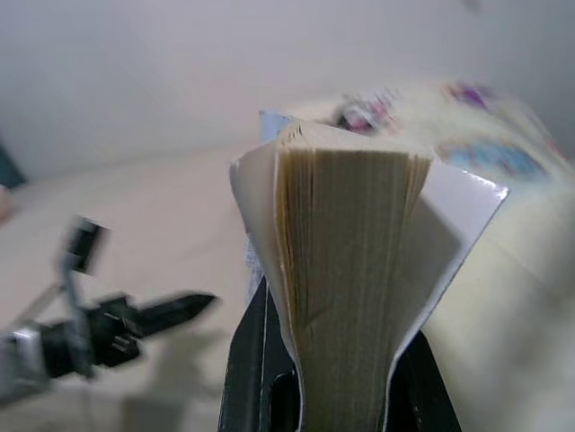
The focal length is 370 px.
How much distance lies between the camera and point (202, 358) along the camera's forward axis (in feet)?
1.419

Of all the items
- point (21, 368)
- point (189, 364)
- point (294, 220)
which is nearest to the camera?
point (294, 220)

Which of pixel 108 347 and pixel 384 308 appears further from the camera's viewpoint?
pixel 108 347

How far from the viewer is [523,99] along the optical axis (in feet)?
2.941

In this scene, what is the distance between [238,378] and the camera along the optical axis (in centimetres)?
6.4

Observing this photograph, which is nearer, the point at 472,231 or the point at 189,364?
the point at 472,231

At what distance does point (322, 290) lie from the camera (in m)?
0.063

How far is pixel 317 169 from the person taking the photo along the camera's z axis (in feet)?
0.202

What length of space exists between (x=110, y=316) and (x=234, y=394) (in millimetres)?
301

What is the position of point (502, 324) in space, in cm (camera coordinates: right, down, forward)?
(16.8, 8.7, 28.1)

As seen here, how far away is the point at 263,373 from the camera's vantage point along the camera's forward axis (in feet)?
0.208

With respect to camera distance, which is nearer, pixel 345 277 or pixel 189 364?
pixel 345 277

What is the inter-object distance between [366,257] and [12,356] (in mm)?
347

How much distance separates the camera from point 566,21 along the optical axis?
2.717ft

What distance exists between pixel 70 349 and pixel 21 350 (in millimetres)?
37

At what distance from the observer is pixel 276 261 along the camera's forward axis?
63mm

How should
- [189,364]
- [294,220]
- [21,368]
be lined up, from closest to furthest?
[294,220] < [21,368] < [189,364]

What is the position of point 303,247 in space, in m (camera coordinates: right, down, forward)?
(0.003, 0.006, 0.063)

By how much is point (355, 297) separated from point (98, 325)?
0.311 m

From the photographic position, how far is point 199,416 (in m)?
0.364

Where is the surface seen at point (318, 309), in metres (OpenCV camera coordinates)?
(0.005, 0.017, 0.063)

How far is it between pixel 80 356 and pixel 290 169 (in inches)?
12.62
